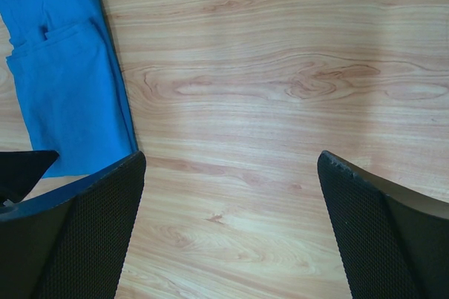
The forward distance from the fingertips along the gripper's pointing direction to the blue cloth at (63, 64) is 206 mm.
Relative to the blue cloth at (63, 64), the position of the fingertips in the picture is lower.
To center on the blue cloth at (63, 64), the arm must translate left.
